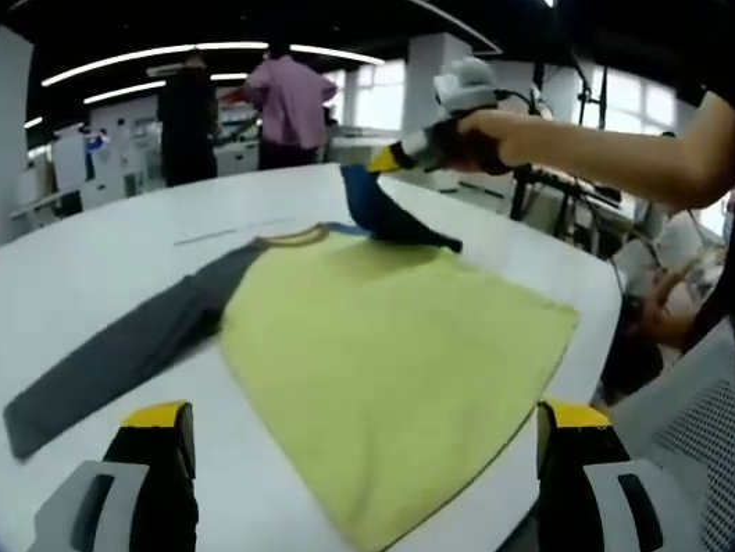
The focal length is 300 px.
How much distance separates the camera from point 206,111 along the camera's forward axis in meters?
1.489

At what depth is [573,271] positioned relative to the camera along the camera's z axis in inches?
18.18

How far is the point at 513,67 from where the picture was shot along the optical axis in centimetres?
362.5

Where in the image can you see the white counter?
(74, 274)

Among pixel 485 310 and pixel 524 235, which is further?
pixel 524 235

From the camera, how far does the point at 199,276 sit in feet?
1.143

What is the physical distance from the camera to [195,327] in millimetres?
250

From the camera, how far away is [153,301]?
292mm

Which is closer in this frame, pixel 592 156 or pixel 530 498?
pixel 530 498

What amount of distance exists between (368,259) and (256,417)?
0.278 m

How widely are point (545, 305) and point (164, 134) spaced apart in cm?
208.6

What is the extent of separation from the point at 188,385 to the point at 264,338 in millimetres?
87

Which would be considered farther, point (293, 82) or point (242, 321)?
point (293, 82)

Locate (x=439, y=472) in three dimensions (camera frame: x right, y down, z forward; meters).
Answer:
(0.049, 0.130, 0.161)

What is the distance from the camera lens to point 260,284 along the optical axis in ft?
1.118

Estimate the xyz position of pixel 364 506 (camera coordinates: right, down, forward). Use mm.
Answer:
(-1, 138, 138)

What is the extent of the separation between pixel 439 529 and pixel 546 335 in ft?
0.822

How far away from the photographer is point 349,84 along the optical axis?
534.1 centimetres
